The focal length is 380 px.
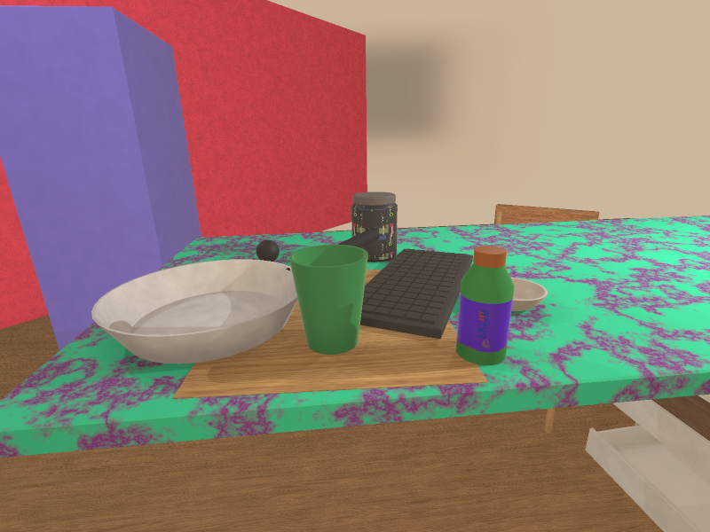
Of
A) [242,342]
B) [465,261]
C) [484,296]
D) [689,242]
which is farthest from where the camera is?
[689,242]

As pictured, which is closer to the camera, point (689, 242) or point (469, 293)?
point (469, 293)

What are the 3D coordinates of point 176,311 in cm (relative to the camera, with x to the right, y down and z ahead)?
(-23.7, 6.1, 50.1)

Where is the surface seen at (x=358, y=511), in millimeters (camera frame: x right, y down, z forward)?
(10, 805, 1240)

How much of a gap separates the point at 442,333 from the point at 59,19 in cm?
157.5

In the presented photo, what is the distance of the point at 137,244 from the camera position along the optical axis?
1.464m

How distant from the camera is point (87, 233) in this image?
4.701 ft

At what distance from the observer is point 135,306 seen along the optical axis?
48.5cm

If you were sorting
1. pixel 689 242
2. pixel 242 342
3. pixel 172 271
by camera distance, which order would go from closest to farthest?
pixel 242 342, pixel 172 271, pixel 689 242

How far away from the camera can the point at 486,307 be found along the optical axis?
1.168ft

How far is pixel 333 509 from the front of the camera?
1.248 meters

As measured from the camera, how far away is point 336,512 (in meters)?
1.236

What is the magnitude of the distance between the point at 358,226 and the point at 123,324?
15.46 inches

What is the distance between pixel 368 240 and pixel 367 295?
13.6 cm

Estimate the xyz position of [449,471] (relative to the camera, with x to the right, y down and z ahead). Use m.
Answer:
(0.345, 0.751, 1.381)

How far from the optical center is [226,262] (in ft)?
1.888

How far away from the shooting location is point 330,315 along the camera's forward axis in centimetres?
37.9

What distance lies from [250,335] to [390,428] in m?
1.366

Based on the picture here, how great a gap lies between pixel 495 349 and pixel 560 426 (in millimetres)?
1527

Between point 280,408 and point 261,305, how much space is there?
21.1 centimetres

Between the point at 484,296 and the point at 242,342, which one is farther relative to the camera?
the point at 242,342

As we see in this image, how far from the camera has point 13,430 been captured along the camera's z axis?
306mm

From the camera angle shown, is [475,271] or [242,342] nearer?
[475,271]
